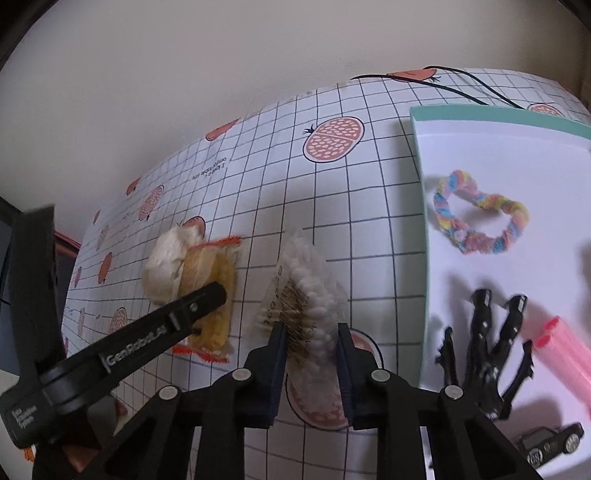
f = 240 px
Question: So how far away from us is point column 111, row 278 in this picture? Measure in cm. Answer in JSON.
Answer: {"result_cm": 34.3}

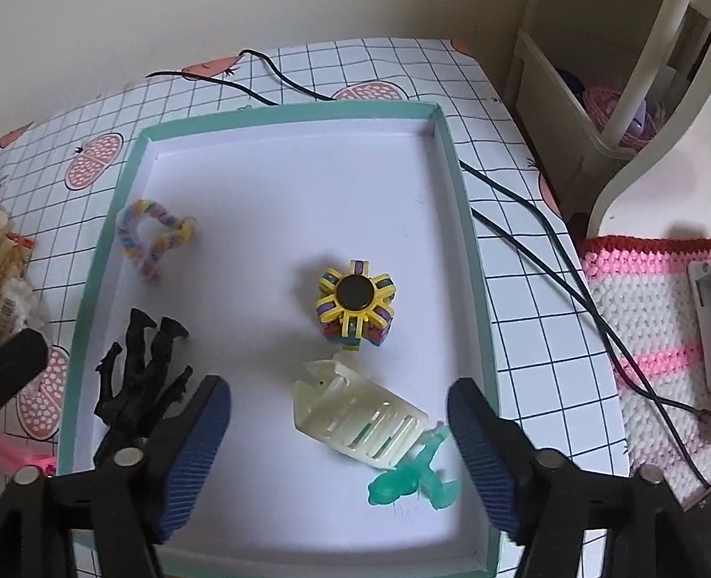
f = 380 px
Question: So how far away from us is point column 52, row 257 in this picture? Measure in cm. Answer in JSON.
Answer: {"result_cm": 23.6}

